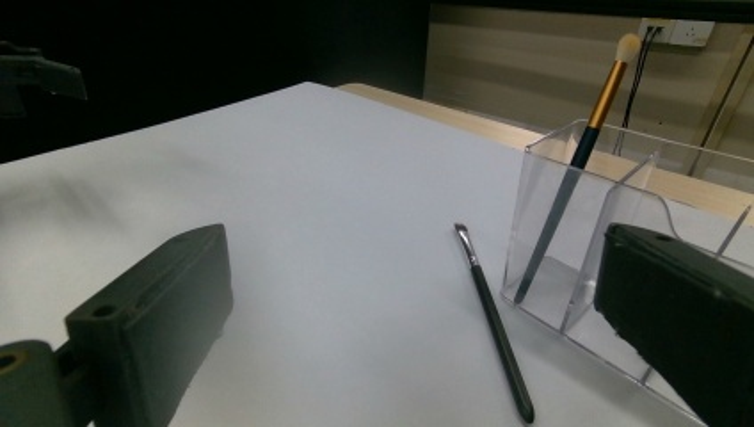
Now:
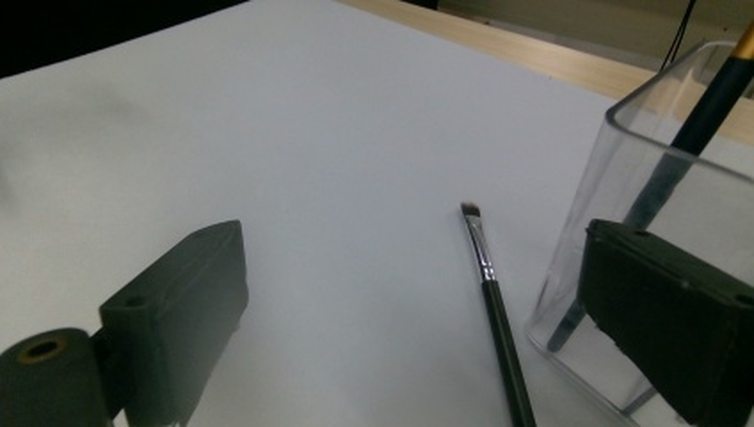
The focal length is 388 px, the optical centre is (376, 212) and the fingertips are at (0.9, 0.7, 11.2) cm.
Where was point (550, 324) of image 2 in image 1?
[513, 288]
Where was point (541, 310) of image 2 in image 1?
[507, 281]
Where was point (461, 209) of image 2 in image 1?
[454, 227]
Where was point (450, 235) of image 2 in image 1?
[448, 243]
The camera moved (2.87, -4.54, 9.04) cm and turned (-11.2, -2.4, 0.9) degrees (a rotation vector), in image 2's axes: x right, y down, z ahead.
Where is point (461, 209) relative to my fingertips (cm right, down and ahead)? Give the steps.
In image 1: (454, 227)
Lens distortion: small
Corrected for the turn = (454, 227) rotated by (11.2, 2.4, -0.9) degrees = (472, 149)
Shift in y = 149 - 209 = -60 px
Pixels from centre = 149 - 212 = -63 px
Depth = (focal length · move down - pixels from centre · move ahead) / shift = (388 · (-4.54) - (-63) · 9.04) / (-60) = (-1761.52 - (-569.52)) / (-60) = -1192 / (-60) = 19.9 cm
Right of the camera = (x - centre x) · depth / focal length = (461 - 376) · 19.9 / 388 = 4.4 cm
Down from the camera = (y - centre y) · depth / focal length = (209 - 212) · 19.9 / 388 = -0.2 cm
Offset = (right, down, depth) - fingertips = (4.4, -0.2, 19.9) - (0.9, 0.7, 11.2) = (3.5, -0.9, 8.7) cm
Is that point where the fingertips would close? no
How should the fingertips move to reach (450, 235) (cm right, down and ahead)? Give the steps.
In image 1: (448, 243)
Lens distortion: small
Corrected for the turn = (448, 243) rotated by (11.2, 2.4, -0.9) degrees = (465, 166)
Shift in y = 166 - 235 = -69 px
Pixels from centre = 166 - 212 = -46 px
Depth = (focal length · move down - pixels from centre · move ahead) / shift = (388 · (-4.54) - (-46) · 9.04) / (-69) = (-1761.52 - (-415.84)) / (-69) = -1345.68 / (-69) = 19.5 cm
Right of the camera = (x - centre x) · depth / focal length = (450 - 376) · 19.5 / 388 = 3.7 cm
Down from the camera = (y - centre y) · depth / focal length = (235 - 212) · 19.5 / 388 = 1.2 cm
Offset = (right, down, depth) - fingertips = (3.7, 1.2, 19.5) - (0.9, 0.7, 11.2) = (2.8, 0.5, 8.3) cm
Is that point where the fingertips would close? no
